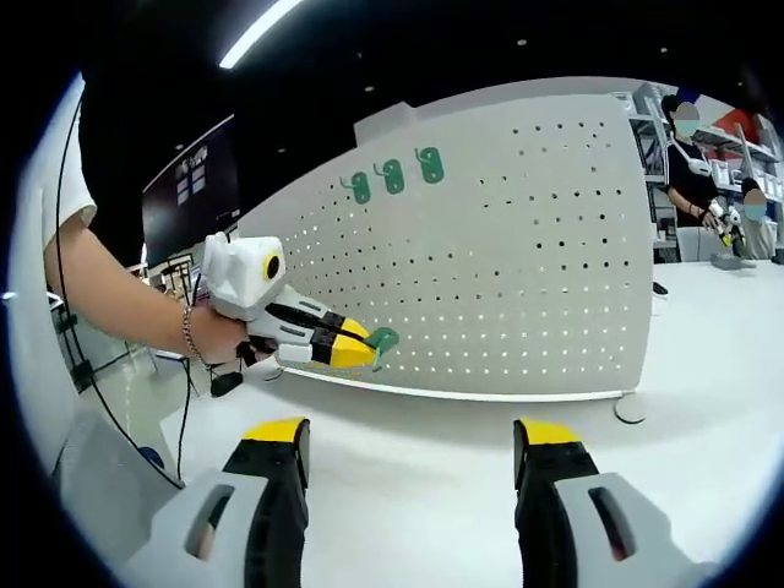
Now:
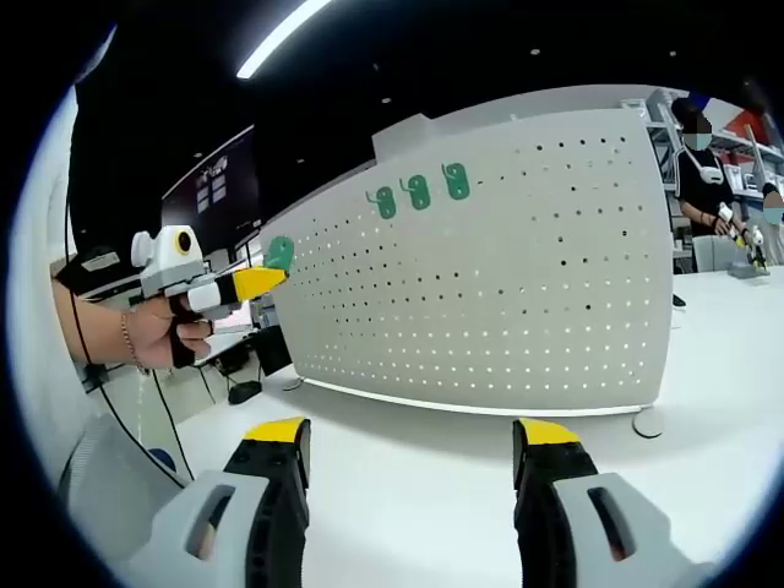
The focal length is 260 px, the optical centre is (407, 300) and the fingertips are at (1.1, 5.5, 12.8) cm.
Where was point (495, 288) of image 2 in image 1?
[472, 271]
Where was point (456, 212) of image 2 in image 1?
[431, 196]
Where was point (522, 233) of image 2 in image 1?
[499, 217]
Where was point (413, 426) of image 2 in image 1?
[393, 413]
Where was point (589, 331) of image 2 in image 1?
[567, 315]
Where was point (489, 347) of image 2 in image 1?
[465, 331]
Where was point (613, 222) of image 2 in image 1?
[590, 206]
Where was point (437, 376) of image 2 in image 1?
[414, 362]
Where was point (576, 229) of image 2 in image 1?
[553, 213]
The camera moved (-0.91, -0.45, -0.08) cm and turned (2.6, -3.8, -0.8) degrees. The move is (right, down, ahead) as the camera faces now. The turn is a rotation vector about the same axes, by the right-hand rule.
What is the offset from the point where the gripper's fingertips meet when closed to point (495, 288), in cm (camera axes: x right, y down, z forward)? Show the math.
Match in image 1: (472, 271)
Lens distortion: small
Corrected for the turn = (472, 271) rotated by (-2.6, 3.8, 0.8) degrees = (491, 284)
Parallax in x = 491 - 495 = -4 px, too small to triangulate
Depth by eye ~ 29.1 cm
Right of the camera ~ 10.3 cm
Down from the camera ~ -1.5 cm
From the fingertips = (right, down, depth) - fingertips = (10.3, -1.5, 29.1) - (1.1, 5.5, 12.8) = (9.2, -7.0, 16.3) cm
Is that point where the fingertips would close? no
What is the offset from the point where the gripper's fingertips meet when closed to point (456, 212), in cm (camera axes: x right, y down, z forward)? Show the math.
Match in image 1: (431, 196)
Lens distortion: small
Corrected for the turn = (431, 196) rotated by (-2.6, 3.8, 0.8) degrees = (449, 209)
Parallax in x = 449 - 456 = -7 px, too small to triangulate
Depth by eye ~ 29.0 cm
Right of the camera ~ 5.8 cm
Down from the camera ~ -10.4 cm
From the fingertips = (right, down, depth) - fingertips = (5.8, -10.4, 29.0) - (1.1, 5.5, 12.8) = (4.7, -15.9, 16.2) cm
Is that point where the fingertips would close? no
